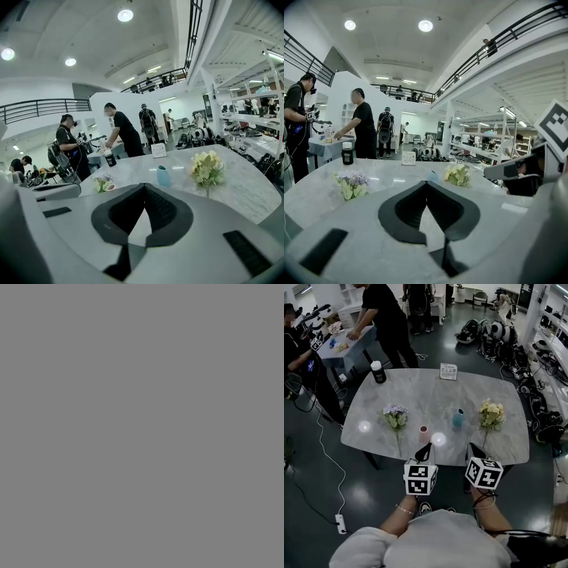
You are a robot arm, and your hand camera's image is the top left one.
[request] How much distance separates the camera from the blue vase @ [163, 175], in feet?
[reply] 1.0
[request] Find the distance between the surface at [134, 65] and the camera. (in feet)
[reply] 17.1
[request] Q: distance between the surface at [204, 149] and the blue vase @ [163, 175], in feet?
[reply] 1.6
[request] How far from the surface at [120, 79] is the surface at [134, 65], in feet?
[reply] 6.2
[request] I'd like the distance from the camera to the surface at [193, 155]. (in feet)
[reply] 1.8
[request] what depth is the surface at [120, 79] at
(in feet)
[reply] 21.2
